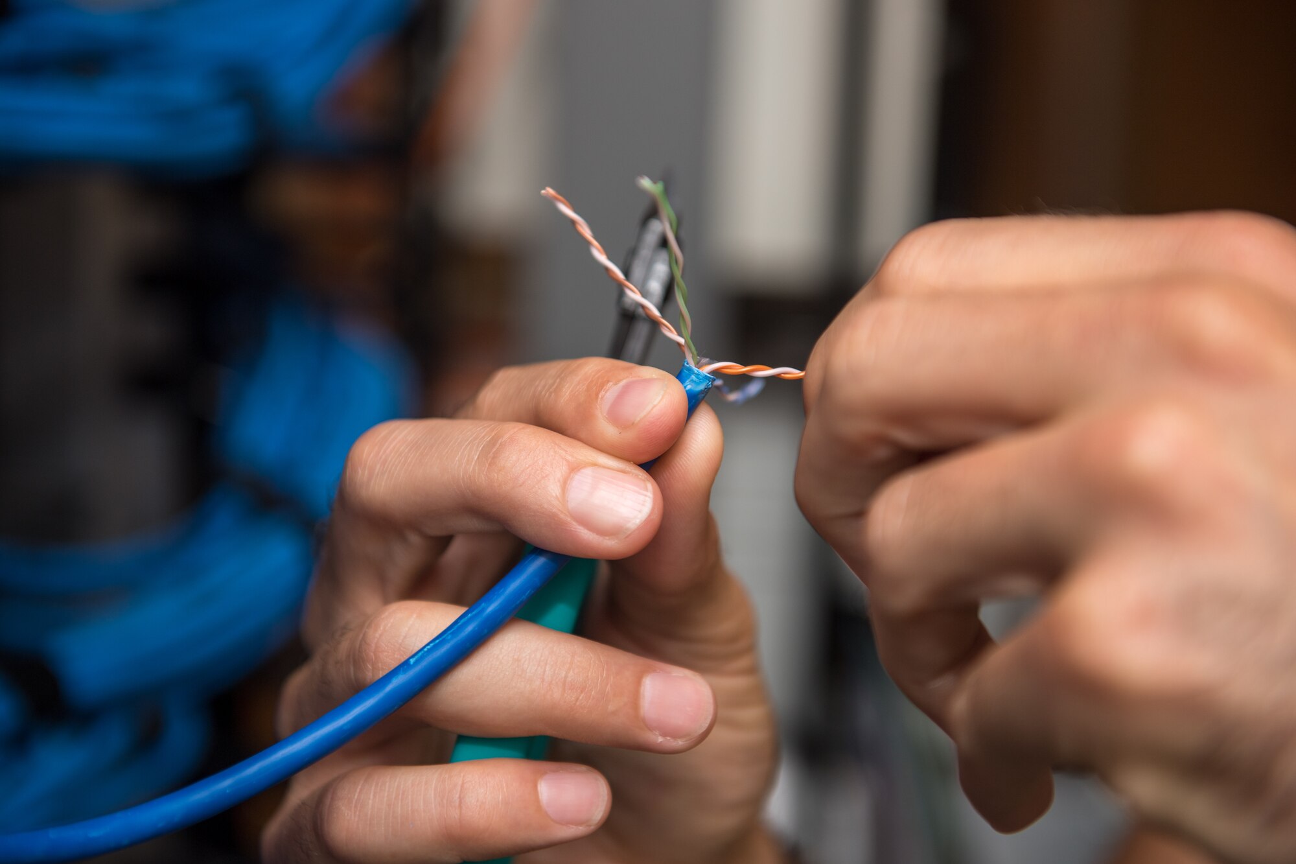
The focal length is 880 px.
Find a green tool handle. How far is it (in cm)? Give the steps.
Position in the image: (553, 618)
Endpoints: (481, 861), (579, 558)
Apparent span = sqrt((579 - 481)^2 + (861 - 558)^2) = 318 px
Physical span ≈ 4.6 cm
Distance = focal length * physical span / apparent span = 880 * 4.6 / 318 = 12.7 cm
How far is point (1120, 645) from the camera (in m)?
0.08
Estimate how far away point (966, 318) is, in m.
0.09
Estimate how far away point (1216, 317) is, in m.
0.08
